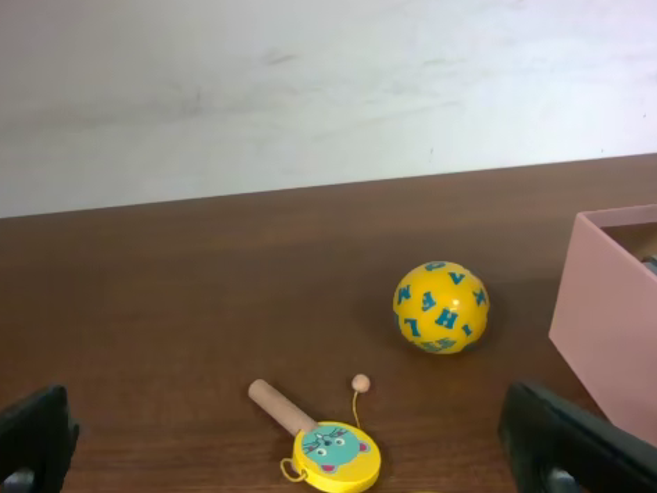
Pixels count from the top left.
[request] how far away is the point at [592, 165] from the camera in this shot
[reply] ~24.4 inches.
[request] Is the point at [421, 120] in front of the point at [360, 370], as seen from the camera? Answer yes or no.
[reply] No.
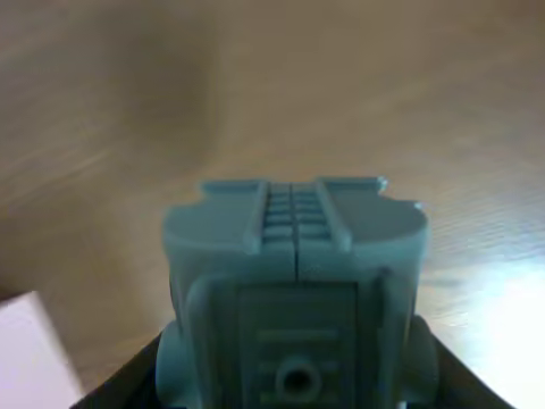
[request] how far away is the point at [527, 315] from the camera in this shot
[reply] ~9.8 inches.
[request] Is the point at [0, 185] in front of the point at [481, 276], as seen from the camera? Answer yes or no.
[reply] No.
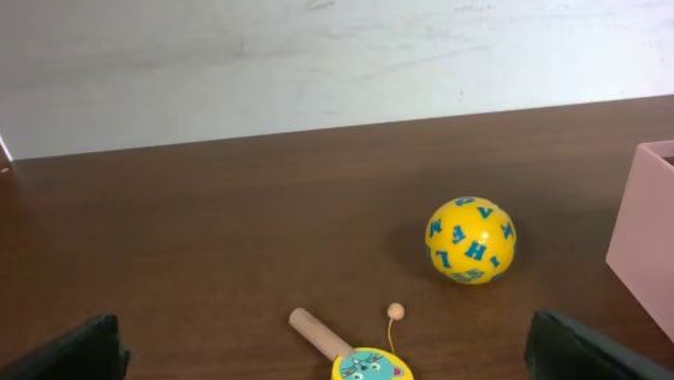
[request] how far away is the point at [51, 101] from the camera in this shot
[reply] ~24.9 inches.
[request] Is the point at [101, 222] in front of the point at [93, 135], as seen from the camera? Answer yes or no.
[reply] Yes.
